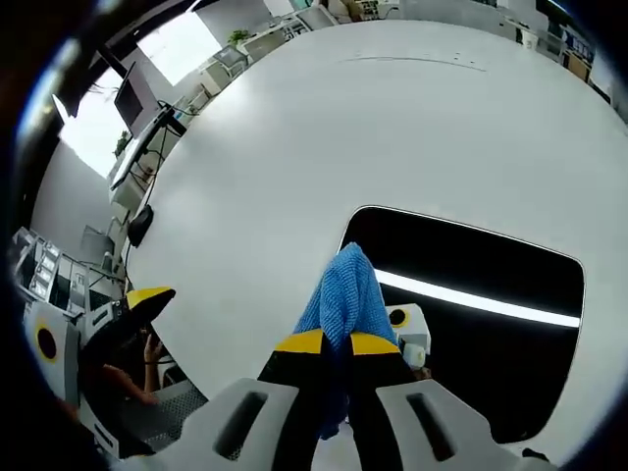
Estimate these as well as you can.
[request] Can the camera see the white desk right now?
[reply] yep
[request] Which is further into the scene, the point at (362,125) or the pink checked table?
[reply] not in frame
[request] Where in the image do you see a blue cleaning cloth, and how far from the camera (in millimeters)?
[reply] (345,294), 105 mm
